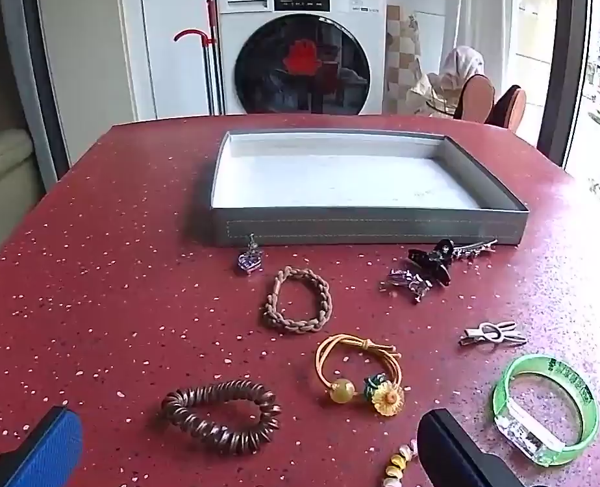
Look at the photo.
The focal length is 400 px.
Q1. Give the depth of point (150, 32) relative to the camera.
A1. 1245 millimetres

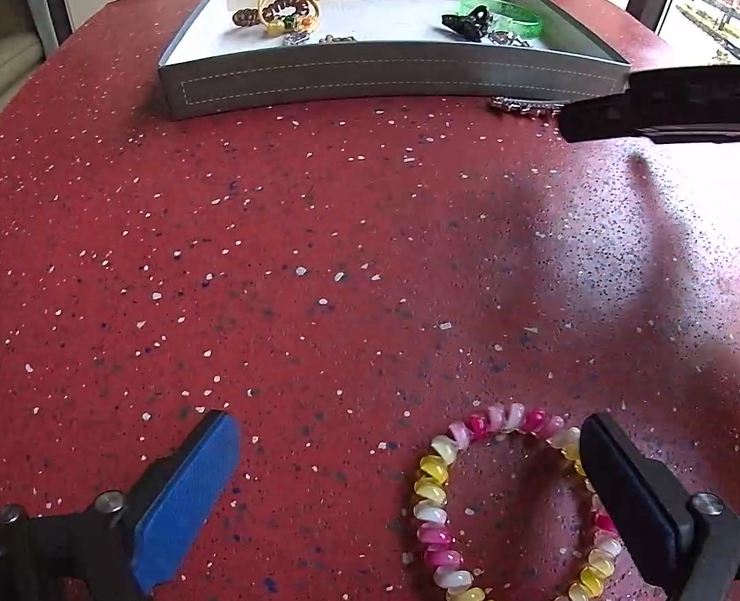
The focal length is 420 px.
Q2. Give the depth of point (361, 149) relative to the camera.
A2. 190 millimetres

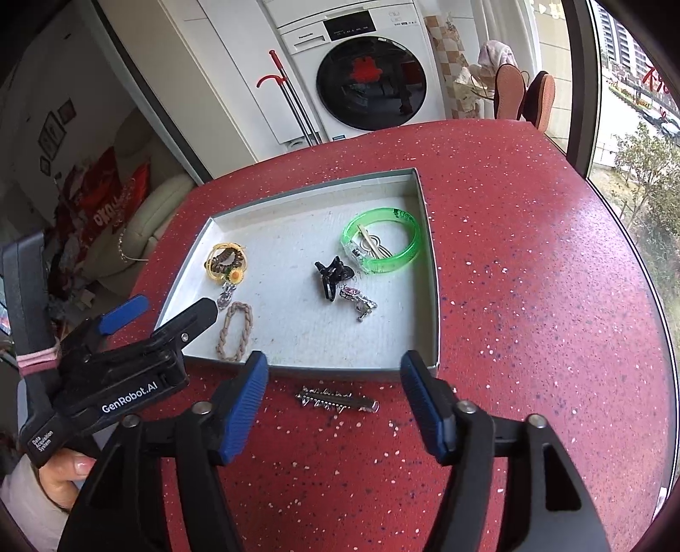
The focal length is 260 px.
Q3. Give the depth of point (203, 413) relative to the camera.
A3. 68 millimetres

